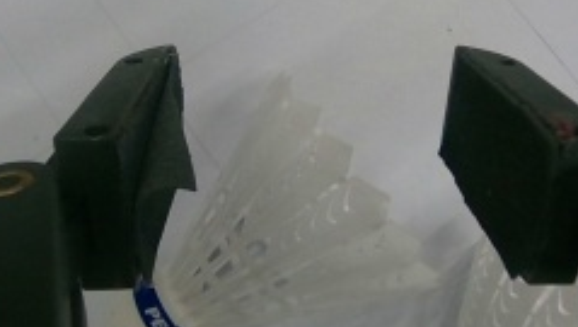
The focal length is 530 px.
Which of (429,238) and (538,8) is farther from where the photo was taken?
(538,8)

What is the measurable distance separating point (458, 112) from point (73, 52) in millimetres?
117

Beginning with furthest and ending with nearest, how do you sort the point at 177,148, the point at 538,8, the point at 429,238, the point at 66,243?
the point at 538,8
the point at 429,238
the point at 177,148
the point at 66,243

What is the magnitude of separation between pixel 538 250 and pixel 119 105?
70mm

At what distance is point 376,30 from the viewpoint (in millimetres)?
176

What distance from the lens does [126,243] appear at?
0.267ft

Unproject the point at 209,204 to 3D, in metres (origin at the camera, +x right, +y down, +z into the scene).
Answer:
(-0.019, 0.010, 0.128)

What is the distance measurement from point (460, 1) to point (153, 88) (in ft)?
0.431

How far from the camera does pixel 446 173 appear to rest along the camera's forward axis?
17.0 cm

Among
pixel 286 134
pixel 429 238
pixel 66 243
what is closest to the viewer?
pixel 66 243

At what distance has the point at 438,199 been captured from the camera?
0.168m

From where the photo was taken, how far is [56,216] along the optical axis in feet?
0.229

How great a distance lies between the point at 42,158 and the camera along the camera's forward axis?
15.3 cm

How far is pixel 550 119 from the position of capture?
7.9 cm

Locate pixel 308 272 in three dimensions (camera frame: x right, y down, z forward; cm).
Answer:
(0.4, 2.4, 12.0)

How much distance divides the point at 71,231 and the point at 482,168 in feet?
0.232

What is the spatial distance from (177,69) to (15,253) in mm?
63

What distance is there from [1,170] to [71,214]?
0.012 m

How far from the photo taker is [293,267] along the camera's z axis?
0.392 ft

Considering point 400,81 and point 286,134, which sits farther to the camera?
point 400,81

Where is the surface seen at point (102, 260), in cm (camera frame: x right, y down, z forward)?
(-2.9, 1.5, 8.2)

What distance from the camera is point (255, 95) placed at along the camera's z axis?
16.5cm

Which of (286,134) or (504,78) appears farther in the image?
(286,134)
